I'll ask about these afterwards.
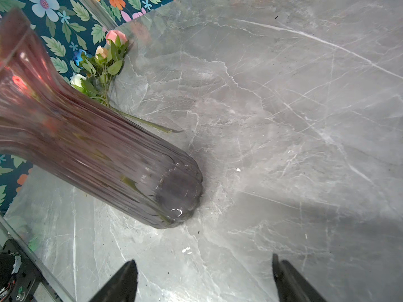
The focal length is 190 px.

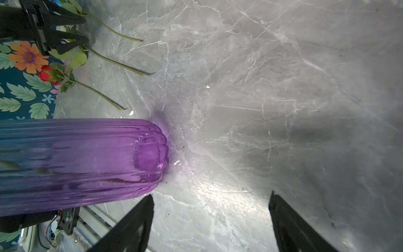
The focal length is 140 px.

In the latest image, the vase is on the left.
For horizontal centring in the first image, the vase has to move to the right.
